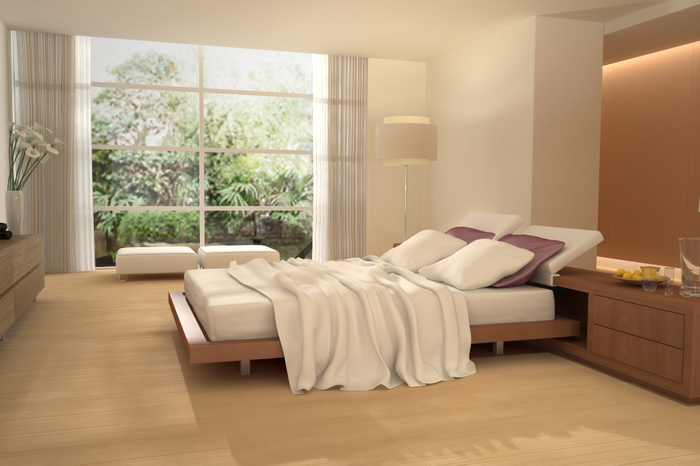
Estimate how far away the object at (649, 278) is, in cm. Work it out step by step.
Edges: (650, 265), (650, 291)
Physical size ≈ 15.4 cm
Size in pixels = 291 − 265 = 26 px
Focal length ≈ 680 px
Distance from the camera = focal length × physical size / size in pixels = 680 × 15.4 / 26 = 402.8 cm
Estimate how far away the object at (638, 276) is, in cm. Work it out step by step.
Edges: (615, 274), (663, 277)
Physical size ≈ 30.3 cm
Size in pixels = √((663 − 615)² + (277 − 274)²) = 48 px
Distance from the camera = focal length × physical size / size in pixels = 680 × 30.3 / 48 = 429.2 cm
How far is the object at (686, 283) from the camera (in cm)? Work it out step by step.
Edges: (684, 270), (686, 297)
Physical size ≈ 15.2 cm
Size in pixels = √((686 − 684)² + (297 − 270)²) = 27 px
Distance from the camera = focal length × physical size / size in pixels = 680 × 15.2 / 27 = 382.8 cm
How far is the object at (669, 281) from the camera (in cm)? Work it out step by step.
Edges: (669, 267), (669, 295)
Physical size ≈ 16.1 cm
Size in pixels = 295 − 267 = 28 px
Distance from the camera = focal length × physical size / size in pixels = 680 × 16.1 / 28 = 391.0 cm
